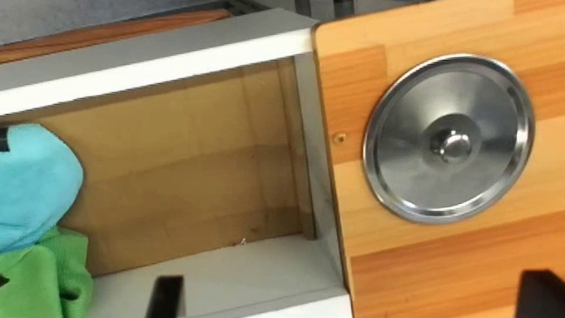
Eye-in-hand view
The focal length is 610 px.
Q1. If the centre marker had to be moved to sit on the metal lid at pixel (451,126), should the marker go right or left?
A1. Right.

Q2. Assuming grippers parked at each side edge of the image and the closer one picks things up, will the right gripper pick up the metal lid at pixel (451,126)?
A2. Yes.

